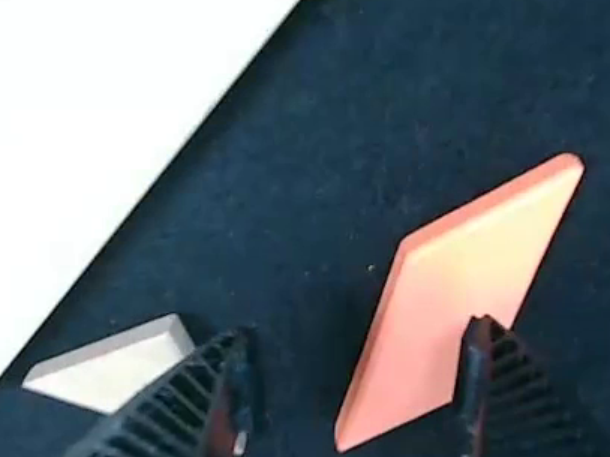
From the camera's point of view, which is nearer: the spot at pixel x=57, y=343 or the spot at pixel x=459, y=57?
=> The spot at pixel x=459, y=57.
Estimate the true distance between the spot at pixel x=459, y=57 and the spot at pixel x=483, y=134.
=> 0.6 inches.
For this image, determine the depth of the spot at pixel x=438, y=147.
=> 5.1 inches.
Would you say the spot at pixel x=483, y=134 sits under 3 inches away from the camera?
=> No.
